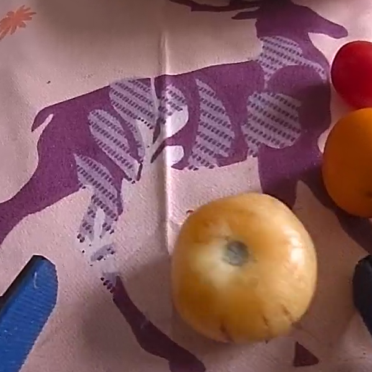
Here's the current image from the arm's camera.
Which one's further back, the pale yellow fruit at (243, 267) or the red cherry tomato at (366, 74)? the red cherry tomato
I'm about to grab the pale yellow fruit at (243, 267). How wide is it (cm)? 3.9 centimeters
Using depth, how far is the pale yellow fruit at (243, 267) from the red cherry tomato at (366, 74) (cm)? 9.4 centimeters
